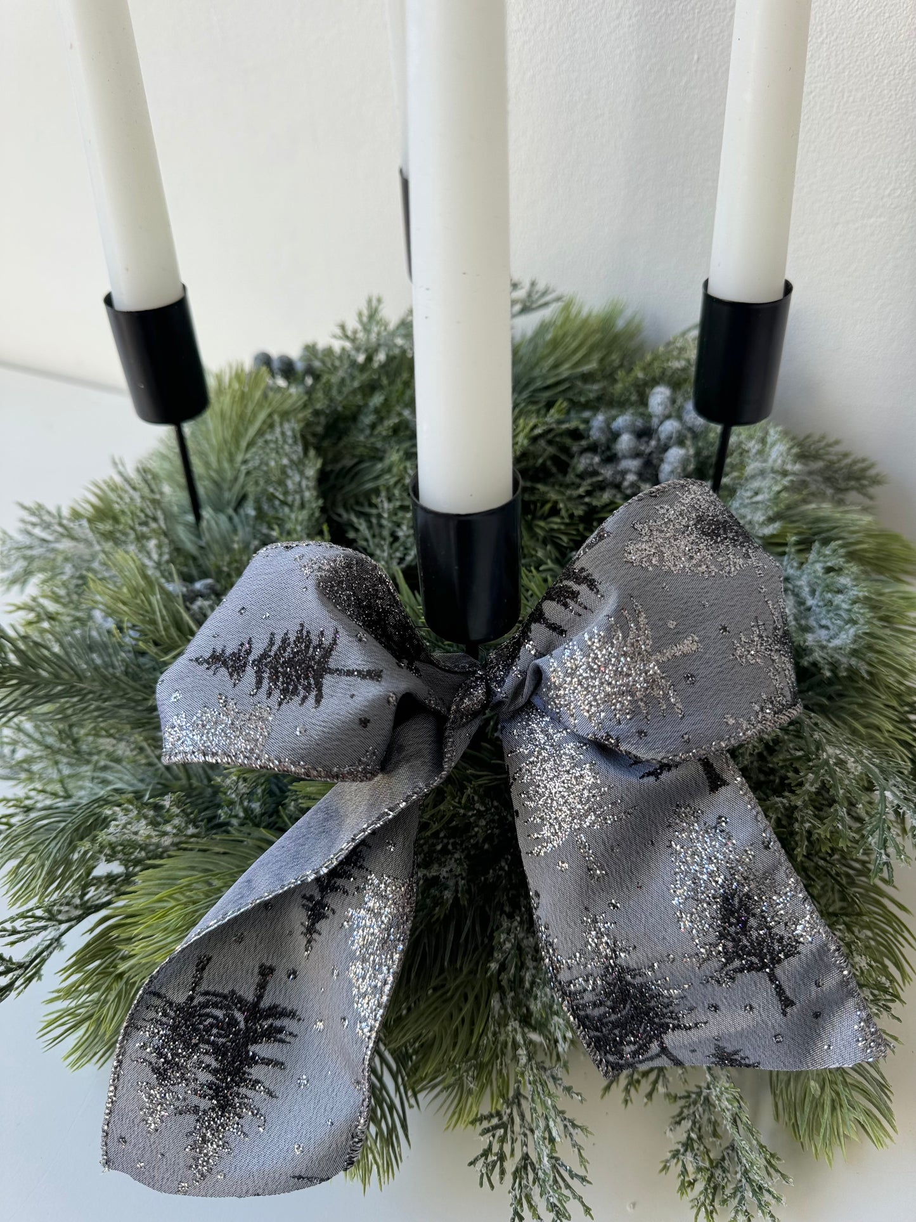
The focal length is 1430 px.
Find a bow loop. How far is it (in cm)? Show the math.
Position in the image: (299, 669)
Edges: (163, 721), (414, 628)
Span in pixels = √((414 - 163)² + (721 - 628)²) = 268 px
True span ≈ 6.2 cm
Distance = focal length × true span / span in pixels = 1430 × 6.2 / 268 = 33.1 cm
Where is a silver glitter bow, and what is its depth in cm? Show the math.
Position in the image: (585, 836)
Edges: (115, 1062), (793, 671)
Span in pixels = √((793 - 115)² + (1062 - 671)²) = 783 px
True span ≈ 18.0 cm
Distance = focal length × true span / span in pixels = 1430 × 18.0 / 783 = 32.9 cm
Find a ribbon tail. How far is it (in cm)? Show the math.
Position in the image: (267, 1018)
Edges: (168, 1190), (403, 794)
Span in pixels = √((403 - 168)² + (1190 - 794)²) = 460 px
True span ≈ 10.6 cm
Distance = focal length × true span / span in pixels = 1430 × 10.6 / 460 = 33.0 cm
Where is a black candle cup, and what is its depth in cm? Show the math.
Position in the image: (470, 569)
Edges: (468, 513), (473, 645)
Span in pixels = √((473 - 468)² + (645 - 513)²) = 132 px
True span ≈ 3.0 cm
Distance = focal length × true span / span in pixels = 1430 × 3.0 / 132 = 32.5 cm
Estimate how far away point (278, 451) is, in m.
0.467
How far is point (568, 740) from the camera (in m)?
0.337
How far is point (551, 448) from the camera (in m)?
0.464
